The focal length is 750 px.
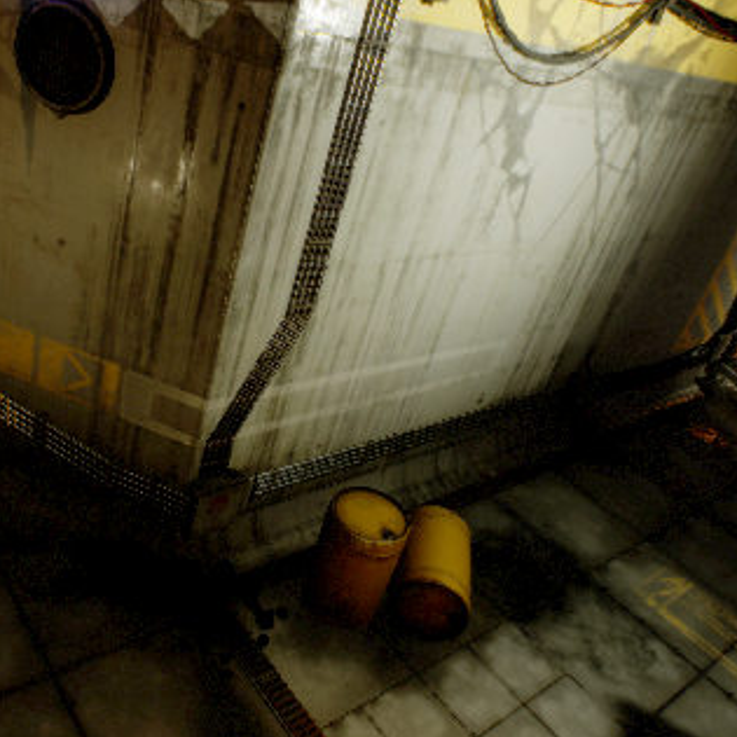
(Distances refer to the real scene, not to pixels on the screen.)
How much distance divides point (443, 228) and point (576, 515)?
16.1ft

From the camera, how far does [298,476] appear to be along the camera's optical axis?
26.6 ft

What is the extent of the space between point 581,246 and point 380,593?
495cm

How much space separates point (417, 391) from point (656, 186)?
13.7 feet

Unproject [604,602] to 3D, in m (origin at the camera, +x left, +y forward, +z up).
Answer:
(-2.65, 9.13, -2.69)

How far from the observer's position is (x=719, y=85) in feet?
31.8

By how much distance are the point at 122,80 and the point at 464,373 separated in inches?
214

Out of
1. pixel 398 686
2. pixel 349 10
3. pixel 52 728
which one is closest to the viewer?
pixel 349 10

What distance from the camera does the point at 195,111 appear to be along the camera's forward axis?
5.43 metres

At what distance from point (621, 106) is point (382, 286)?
11.4ft

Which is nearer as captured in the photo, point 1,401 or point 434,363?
point 1,401

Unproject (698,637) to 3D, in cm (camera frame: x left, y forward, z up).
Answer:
(-366, 912, -304)

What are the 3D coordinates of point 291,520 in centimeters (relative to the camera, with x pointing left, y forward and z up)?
(91, 837, -169)

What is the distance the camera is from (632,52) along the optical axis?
316 inches

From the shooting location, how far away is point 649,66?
839 centimetres

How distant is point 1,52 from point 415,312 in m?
4.55

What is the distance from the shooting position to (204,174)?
18.4 feet

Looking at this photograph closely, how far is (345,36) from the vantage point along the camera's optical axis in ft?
17.8

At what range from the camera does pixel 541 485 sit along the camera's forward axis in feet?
35.6

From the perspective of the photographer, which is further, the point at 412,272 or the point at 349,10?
the point at 412,272

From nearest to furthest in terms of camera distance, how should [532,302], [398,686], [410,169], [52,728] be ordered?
[52,728] < [410,169] < [398,686] < [532,302]

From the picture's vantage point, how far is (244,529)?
7920mm

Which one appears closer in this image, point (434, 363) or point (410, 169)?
point (410, 169)
